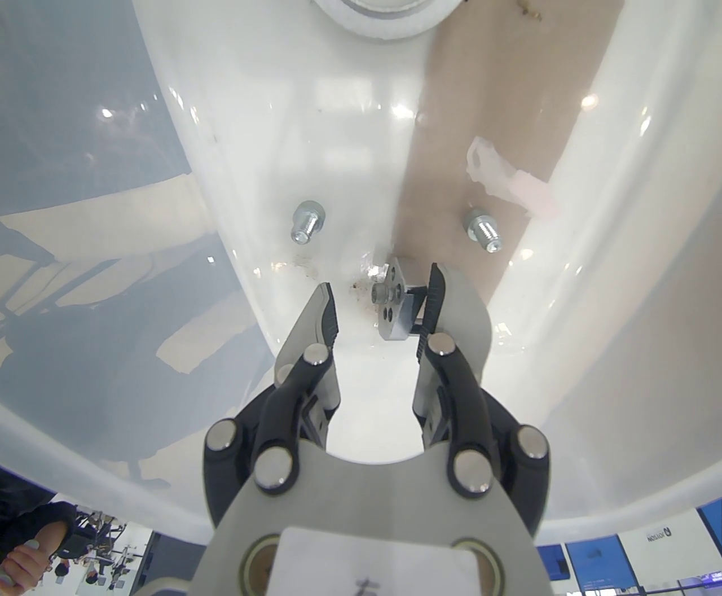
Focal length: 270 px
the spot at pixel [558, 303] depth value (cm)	15.7
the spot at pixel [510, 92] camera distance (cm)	8.9
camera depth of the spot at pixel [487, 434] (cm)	6.5
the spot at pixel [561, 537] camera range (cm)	11.5
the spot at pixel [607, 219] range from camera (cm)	12.2
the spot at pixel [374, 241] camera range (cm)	12.6
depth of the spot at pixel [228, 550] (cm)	4.6
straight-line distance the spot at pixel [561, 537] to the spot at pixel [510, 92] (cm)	18.8
